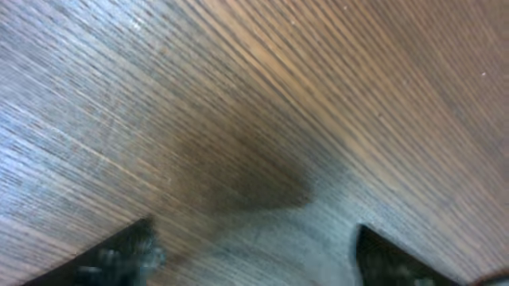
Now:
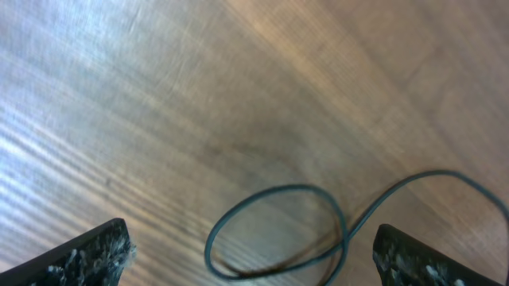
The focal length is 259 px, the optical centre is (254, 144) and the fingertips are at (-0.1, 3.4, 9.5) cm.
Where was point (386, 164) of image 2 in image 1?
[450, 266]
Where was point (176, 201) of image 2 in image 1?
out of view
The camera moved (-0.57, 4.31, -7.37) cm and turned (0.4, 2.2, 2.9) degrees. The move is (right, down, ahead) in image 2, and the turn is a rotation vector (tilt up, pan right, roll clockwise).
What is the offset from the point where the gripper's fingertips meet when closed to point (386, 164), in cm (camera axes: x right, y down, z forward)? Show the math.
In image 1: (450, 266)
Lens distortion: small
Without the rotation = (450, 266) rotated by (-0.4, -2.2, -2.9) degrees = (441, 255)
Disparity in y = 255 - 164 = 91 px
Pixels from centre = 255 - 144 = 111 px
Depth = (focal length × move down - pixels from centre × move ahead) / disparity = (259 × 4.31 - 111 × (-7.37)) / 91 = (1116.29 - (-818.07)) / 91 = 1934.36 / 91 = 21.3 cm
Right of the camera = (x - centre x) × depth / focal length = (386 - 254) × 21.3 / 259 = 10.9 cm
Down from the camera = (y - centre y) × depth / focal length = (164 - 144) × 21.3 / 259 = 1.6 cm
From the fingertips = (right, down, depth) - fingertips = (10.9, 1.6, 21.3) - (-0.1, 3.4, 9.5) = (11.0, -1.8, 11.8) cm
Between the fingers? no
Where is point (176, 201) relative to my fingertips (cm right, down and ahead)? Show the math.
In image 1: out of view, so can't triangulate
Estimated depth ≈ 17.4 cm
Right of the camera = (x - centre x) × depth / focal length = (176 - 254) × 17.4 / 259 = -5.2 cm
Down from the camera = (y - centre y) × depth / focal length = (201 - 144) × 17.4 / 259 = 3.8 cm
From the fingertips = (right, down, depth) - fingertips = (-5.2, 3.8, 17.4) - (-0.1, 3.4, 9.5) = (-5.1, 0.4, 7.9) cm
Between the fingers? no
